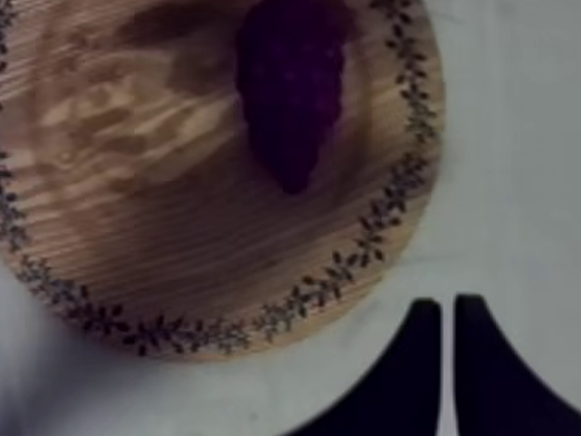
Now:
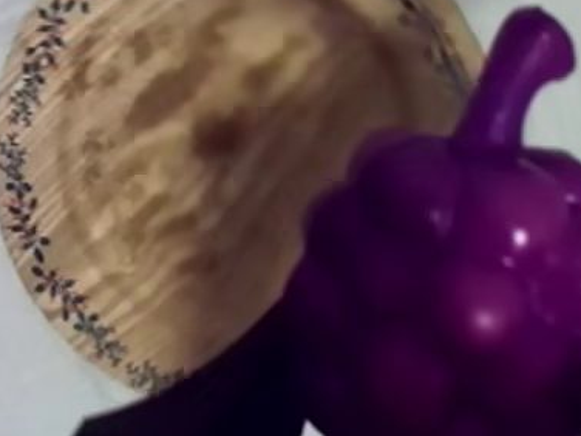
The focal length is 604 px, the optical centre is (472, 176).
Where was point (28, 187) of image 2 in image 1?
[3, 50]
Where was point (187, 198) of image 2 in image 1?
[144, 123]
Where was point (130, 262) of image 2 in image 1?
[68, 159]
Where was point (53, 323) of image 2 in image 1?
out of view
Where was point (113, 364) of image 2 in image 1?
[11, 249]
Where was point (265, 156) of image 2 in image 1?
[227, 113]
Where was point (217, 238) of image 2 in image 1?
[155, 169]
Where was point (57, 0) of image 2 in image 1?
out of view
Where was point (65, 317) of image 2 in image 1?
out of view
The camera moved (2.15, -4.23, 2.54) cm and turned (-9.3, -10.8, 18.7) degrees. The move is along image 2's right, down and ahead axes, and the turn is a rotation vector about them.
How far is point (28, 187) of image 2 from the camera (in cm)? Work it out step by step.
In image 1: (3, 50)
Lens distortion: too large to triangulate
Depth by eye ≈ 27.9 cm
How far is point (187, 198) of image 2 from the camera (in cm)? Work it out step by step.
In image 1: (144, 123)
Lens distortion: too large to triangulate
Depth by eye ≈ 31.1 cm
